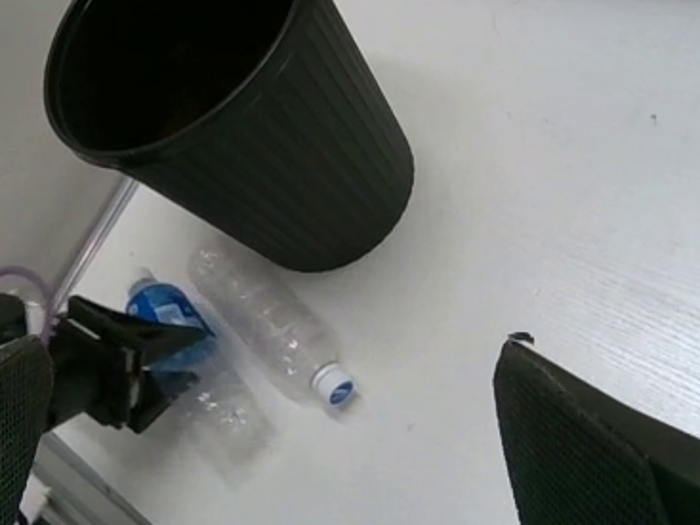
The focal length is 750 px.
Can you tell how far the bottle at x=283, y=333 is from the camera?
70.8cm.

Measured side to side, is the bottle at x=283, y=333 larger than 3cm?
Yep.

